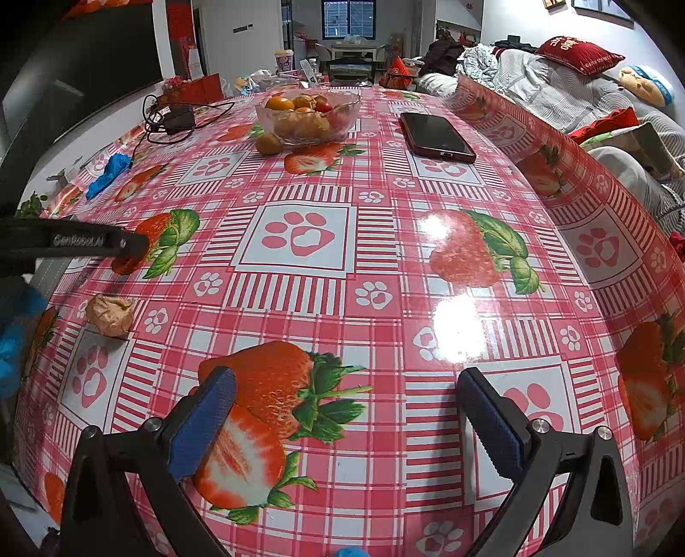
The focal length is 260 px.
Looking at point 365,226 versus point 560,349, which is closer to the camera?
point 560,349

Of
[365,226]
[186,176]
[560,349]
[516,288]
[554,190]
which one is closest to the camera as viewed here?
[560,349]

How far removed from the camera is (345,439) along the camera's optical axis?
97 mm

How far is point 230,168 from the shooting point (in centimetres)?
24.0

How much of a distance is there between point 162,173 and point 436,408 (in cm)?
37.5

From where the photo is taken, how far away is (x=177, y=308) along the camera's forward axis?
134 mm

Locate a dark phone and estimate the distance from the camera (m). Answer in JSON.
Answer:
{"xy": [437, 135], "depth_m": 0.272}

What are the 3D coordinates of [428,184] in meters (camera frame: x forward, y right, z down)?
(0.214, 0.075, -0.097)

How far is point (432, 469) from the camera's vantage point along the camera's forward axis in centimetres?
8.7

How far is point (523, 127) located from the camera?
0.251 meters

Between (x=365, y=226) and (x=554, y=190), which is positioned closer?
(x=365, y=226)

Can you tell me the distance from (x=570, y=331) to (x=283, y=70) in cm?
127.9

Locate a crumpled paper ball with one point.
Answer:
[109,317]

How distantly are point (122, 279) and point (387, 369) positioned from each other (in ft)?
0.654

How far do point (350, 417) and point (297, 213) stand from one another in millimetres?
142

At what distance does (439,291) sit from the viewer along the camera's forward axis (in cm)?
14.2

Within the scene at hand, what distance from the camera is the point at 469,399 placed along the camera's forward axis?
0.094 metres

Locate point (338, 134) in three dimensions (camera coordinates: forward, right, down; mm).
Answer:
(258, -8, -177)

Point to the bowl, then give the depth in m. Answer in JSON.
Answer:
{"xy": [343, 116], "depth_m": 0.238}

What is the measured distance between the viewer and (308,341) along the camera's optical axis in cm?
12.5
